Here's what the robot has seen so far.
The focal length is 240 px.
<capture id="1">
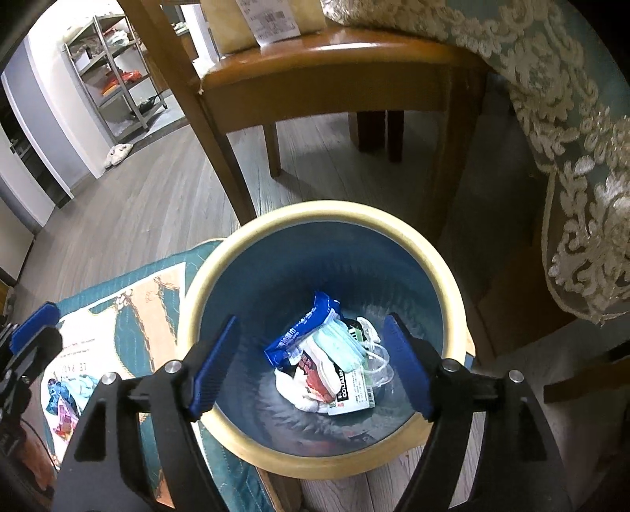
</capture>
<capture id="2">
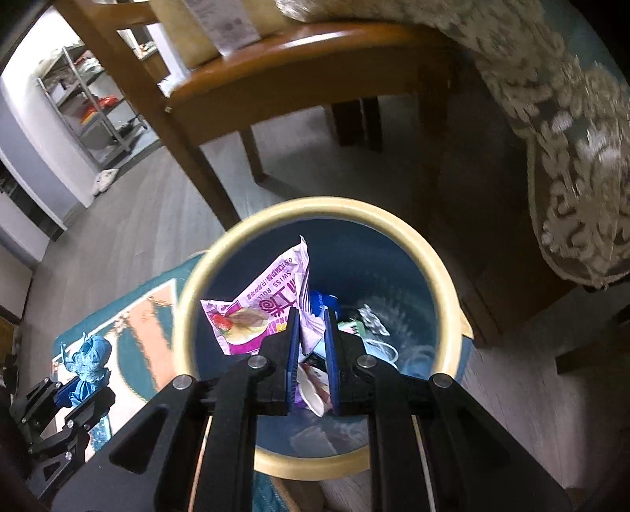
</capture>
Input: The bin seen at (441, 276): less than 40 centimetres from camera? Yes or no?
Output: Yes.
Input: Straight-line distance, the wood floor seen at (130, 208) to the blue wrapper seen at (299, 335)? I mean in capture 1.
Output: Approximately 96.2 centimetres.
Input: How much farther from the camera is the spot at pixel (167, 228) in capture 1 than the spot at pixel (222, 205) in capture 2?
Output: 31.2 centimetres.
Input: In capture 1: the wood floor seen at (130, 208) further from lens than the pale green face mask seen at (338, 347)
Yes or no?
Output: Yes.
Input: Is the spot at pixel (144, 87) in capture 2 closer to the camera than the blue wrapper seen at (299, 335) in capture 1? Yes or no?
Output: Yes.
